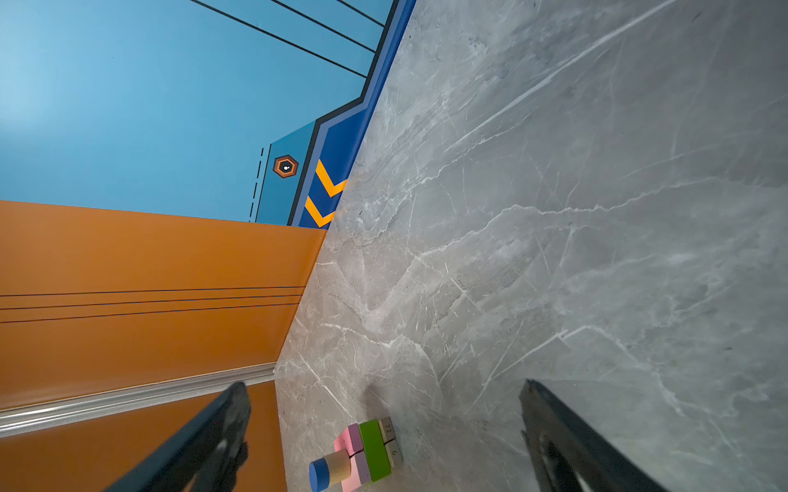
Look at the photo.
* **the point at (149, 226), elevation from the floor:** 31.1 cm.
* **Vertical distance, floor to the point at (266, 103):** 15.9 cm.
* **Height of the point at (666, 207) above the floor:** 0.0 cm.
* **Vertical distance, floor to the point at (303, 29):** 12.8 cm.
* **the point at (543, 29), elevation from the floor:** 0.0 cm.
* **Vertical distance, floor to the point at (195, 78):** 25.2 cm.
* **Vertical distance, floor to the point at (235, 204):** 18.1 cm.
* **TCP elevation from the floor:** 17.9 cm.
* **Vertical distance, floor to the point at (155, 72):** 29.6 cm.
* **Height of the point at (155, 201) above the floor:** 30.1 cm.
